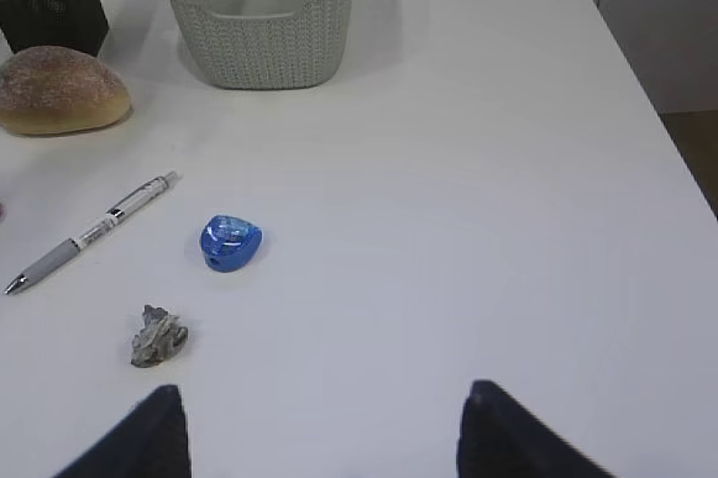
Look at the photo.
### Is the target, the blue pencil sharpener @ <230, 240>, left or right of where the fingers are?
Left.

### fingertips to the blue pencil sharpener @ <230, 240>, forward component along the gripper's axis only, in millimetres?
286 millimetres.

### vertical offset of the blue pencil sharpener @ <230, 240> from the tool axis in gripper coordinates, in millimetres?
Down: 77 millimetres.

